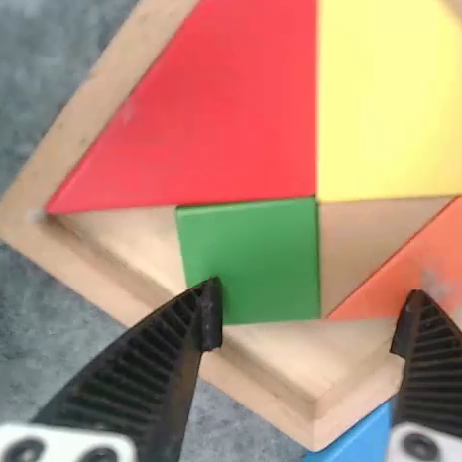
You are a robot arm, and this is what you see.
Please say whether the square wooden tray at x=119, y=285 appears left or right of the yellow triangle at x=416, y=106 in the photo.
left
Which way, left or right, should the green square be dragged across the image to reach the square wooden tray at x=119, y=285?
left
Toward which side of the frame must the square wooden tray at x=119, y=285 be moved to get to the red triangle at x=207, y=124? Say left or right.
right
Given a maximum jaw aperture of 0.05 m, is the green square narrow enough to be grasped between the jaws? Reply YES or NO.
YES
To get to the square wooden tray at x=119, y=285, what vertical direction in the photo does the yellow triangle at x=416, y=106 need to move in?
down
